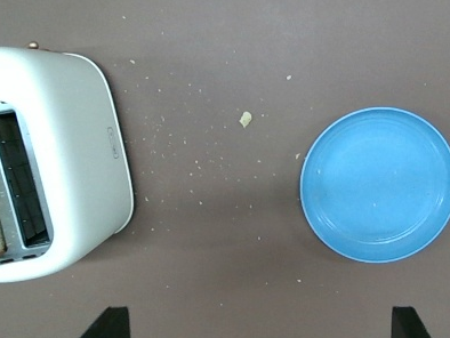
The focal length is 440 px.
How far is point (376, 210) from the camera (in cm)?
57.4
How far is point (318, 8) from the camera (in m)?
0.546
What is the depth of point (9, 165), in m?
0.415
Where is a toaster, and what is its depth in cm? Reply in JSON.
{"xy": [39, 112], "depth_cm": 39.8}
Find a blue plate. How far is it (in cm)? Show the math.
Pixel: (379, 186)
Edge pixels: (379, 107), (379, 262)
Apparent span = 262 - 107 = 155 px
Real span ≈ 19.8 cm
Depth = focal length × real span / apparent span = 440 × 19.8 / 155 = 56.2 cm
